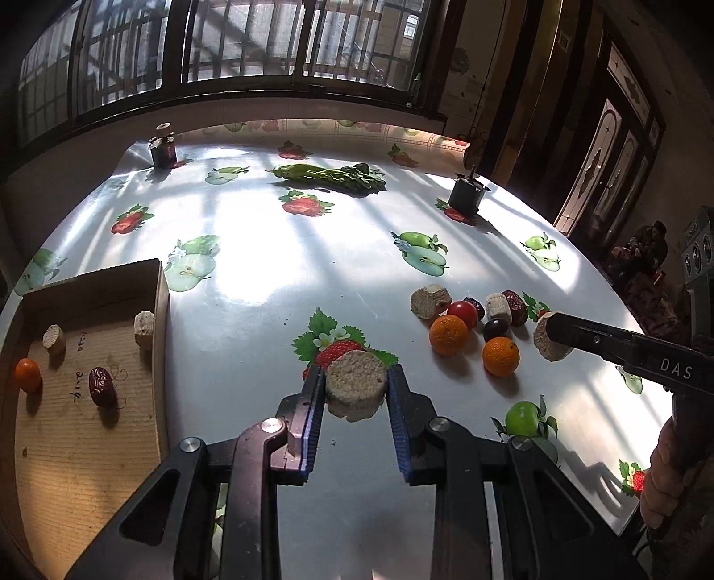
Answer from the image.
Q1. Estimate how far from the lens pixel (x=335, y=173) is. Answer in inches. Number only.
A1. 16.3

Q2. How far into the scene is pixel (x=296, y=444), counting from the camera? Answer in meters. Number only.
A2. 0.074

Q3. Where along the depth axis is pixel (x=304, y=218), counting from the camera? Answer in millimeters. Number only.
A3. 337

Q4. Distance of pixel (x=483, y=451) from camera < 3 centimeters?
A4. no

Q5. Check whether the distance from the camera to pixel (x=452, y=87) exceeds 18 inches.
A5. yes

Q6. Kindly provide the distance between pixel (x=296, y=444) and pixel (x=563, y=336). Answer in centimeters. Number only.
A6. 16.7

